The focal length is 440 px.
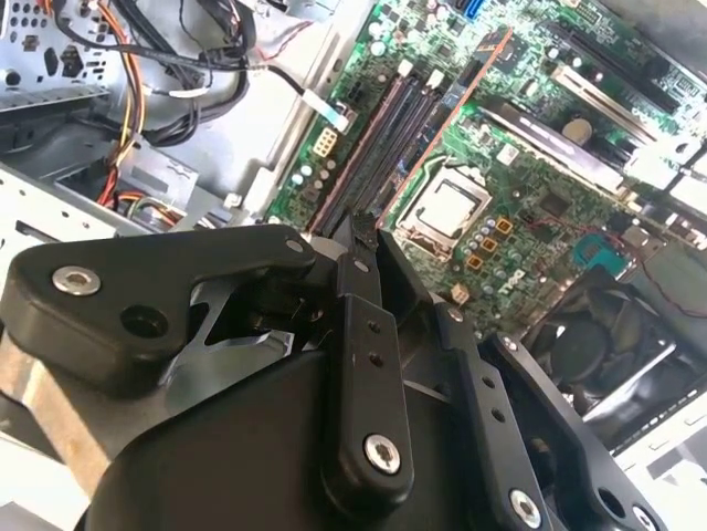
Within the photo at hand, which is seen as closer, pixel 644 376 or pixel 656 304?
pixel 644 376

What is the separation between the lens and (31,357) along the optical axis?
0.065 metres

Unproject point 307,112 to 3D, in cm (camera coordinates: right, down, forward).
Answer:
(-3.3, -11.4, 32.5)

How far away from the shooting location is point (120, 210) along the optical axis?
0.332 meters

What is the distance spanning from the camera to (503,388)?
93 millimetres

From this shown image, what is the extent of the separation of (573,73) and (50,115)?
332mm

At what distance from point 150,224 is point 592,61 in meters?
0.350

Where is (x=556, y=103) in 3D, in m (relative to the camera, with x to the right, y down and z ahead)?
(0.141, -0.111, 0.300)

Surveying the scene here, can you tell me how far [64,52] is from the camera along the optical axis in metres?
0.272

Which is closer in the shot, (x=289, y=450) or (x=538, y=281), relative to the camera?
(x=289, y=450)

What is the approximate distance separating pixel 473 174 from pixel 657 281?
140 millimetres

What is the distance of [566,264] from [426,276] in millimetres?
112

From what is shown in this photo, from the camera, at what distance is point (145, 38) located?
27.6 centimetres

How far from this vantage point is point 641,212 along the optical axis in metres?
0.257

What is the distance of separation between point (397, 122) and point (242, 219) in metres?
0.144

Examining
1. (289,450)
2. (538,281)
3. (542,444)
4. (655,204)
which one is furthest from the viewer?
(538,281)

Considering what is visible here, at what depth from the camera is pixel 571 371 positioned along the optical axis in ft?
0.892

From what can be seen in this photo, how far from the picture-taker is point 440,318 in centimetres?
11.8

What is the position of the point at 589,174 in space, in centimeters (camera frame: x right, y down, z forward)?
(13.7, -5.2, 25.0)

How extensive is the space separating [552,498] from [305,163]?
28.5 cm

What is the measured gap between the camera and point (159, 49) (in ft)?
0.921

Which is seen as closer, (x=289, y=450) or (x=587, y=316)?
(x=289, y=450)

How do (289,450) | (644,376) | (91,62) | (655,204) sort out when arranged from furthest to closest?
(91,62) > (655,204) > (644,376) > (289,450)
